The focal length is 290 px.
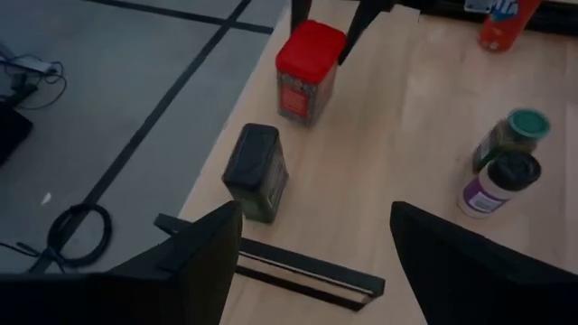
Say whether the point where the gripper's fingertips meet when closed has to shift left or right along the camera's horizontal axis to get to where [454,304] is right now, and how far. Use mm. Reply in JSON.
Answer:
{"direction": "right", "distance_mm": 31}

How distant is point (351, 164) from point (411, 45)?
0.203 m

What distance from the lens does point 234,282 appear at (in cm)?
40.6

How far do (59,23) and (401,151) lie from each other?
291.8 cm

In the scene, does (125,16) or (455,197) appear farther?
(125,16)

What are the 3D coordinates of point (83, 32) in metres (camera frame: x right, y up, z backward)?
(-1.571, 1.012, -2.186)

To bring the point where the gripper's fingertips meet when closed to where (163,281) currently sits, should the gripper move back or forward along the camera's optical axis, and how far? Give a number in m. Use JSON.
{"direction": "back", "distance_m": 0.055}

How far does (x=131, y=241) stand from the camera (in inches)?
51.24

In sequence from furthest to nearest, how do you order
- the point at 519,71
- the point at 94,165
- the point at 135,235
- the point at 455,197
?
the point at 94,165
the point at 135,235
the point at 519,71
the point at 455,197

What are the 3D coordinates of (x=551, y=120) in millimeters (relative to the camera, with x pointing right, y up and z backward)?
(434, 75, -482)

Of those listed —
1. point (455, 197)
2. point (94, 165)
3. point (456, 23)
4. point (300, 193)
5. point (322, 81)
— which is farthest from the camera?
point (94, 165)

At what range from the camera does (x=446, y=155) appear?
469mm

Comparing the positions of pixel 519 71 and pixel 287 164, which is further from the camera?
pixel 519 71

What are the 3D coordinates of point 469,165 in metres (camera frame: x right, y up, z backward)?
(0.280, 0.000, -0.457)

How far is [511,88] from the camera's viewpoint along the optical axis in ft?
1.716

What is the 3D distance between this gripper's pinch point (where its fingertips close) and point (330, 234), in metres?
0.170

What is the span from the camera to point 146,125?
1.644 m

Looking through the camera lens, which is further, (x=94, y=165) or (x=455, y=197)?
(x=94, y=165)

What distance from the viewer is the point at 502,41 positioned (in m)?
0.542

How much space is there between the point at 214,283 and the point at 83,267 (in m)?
1.522

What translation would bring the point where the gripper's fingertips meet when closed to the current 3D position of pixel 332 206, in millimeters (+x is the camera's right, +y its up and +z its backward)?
(30, -20, -176)

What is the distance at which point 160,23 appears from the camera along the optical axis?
2.149 meters

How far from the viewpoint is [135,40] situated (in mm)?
2069

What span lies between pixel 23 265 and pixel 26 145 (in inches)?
29.32

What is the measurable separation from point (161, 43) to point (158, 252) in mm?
2310

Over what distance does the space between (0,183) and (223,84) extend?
1.291 meters

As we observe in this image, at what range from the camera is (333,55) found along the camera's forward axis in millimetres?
258
